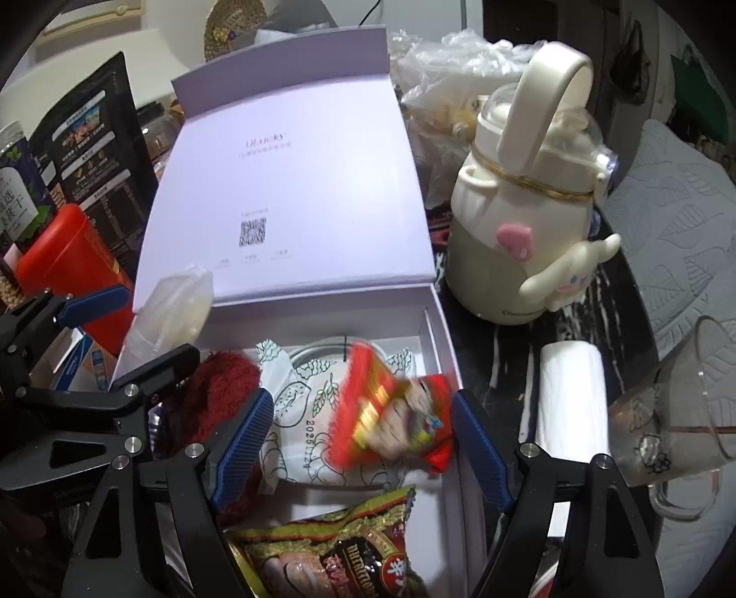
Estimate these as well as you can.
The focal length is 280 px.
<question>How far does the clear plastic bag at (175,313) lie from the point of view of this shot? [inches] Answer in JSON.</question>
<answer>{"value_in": 4.7}</answer>
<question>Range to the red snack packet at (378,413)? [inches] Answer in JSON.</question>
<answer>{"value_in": 3.9}</answer>
